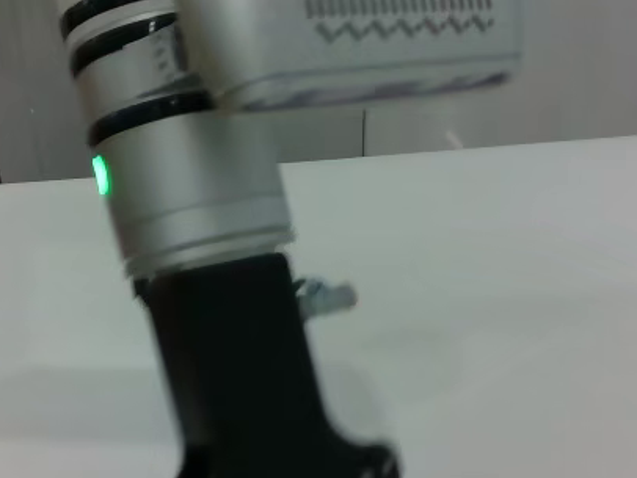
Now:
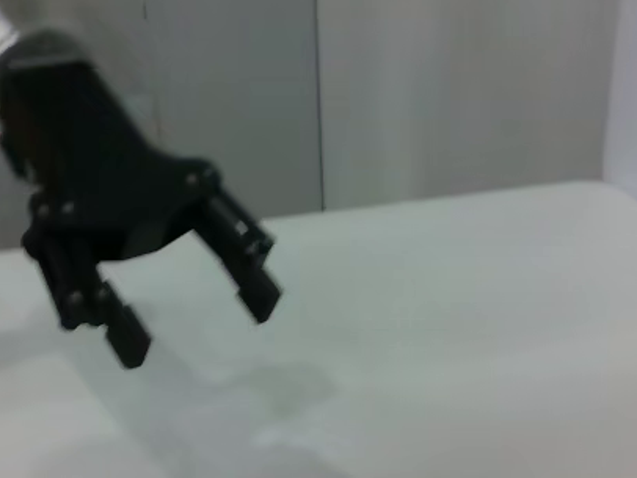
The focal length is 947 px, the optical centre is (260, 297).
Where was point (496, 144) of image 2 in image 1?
[556, 83]
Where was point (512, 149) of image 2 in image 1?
[573, 89]
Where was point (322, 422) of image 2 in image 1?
[356, 409]
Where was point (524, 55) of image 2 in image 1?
out of view
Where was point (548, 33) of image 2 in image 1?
out of view
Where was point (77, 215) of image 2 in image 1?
moved
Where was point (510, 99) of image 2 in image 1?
[576, 34]
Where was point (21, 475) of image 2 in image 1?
[26, 450]
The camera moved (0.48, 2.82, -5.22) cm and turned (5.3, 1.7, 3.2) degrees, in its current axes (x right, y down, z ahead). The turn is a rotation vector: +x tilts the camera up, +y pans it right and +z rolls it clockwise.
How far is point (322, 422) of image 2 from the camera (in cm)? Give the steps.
Same point in image 1: (356, 409)
Lens distortion: small
With the camera's turn undone = (356, 409) rotated by (-5.3, -1.7, -3.2) degrees = (338, 494)
Shift in y = 494 − 422 = 72 px
Pixels from centre = 494 − 297 = 197 px
Depth = (focal length × move down − pixels from centre × move ahead) ÷ shift = (947 × 2.82 − 197 × (-5.22)) ÷ 72 = (2670.54 − (-1028.34)) ÷ 72 = 3698.88 ÷ 72 = 51.4 cm
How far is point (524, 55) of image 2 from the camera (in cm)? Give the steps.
Same point in image 1: out of view, so can't triangulate
Estimated depth ≈ 116.6 cm
